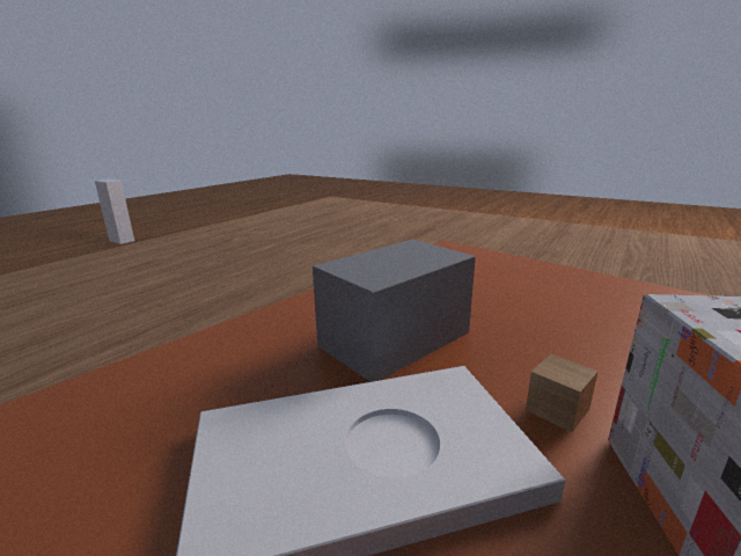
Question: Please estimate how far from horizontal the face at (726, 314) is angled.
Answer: 0°

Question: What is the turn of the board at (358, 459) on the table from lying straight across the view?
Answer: 15°

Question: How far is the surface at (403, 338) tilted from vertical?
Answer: 0°

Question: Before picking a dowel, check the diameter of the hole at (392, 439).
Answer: 3.8 centimetres

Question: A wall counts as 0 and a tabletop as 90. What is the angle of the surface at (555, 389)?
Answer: 1°

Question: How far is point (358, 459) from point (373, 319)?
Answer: 6.7 centimetres

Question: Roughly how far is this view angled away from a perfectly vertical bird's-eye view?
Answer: 69°

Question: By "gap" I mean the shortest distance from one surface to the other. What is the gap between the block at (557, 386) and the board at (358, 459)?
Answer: 1.8 centimetres

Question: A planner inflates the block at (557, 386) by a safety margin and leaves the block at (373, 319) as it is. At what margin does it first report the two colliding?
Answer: 6.3 centimetres

